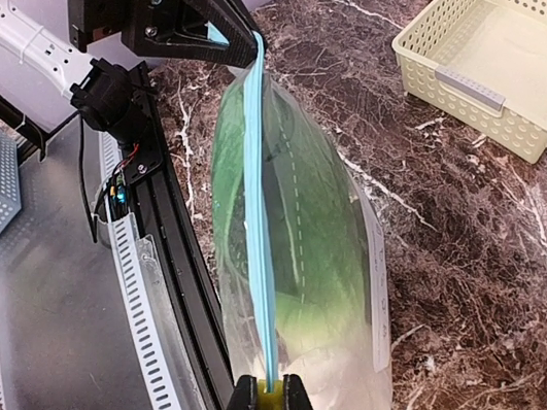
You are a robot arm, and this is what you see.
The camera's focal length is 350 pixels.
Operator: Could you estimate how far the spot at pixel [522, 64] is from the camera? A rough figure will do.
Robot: roughly 15 inches
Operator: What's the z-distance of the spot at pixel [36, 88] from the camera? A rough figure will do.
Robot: roughly 23 inches
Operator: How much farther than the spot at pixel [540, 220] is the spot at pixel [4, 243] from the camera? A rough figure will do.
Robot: roughly 11 inches
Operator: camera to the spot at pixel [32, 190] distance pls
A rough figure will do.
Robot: roughly 24 inches
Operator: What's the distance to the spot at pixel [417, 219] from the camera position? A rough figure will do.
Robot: roughly 14 inches
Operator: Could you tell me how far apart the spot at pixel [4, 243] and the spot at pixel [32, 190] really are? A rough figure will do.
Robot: roughly 5 inches
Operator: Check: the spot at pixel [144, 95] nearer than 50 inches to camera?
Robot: yes
